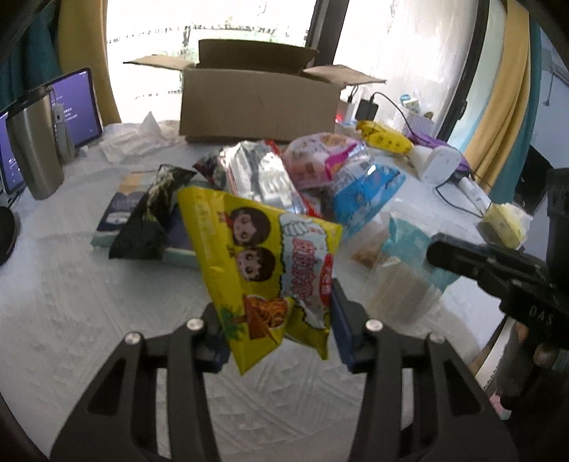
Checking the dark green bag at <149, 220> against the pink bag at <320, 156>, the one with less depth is the dark green bag.
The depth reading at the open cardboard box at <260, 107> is 299mm.
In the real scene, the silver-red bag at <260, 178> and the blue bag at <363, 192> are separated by 106mm, point to point.
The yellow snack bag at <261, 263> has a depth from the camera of 104mm.
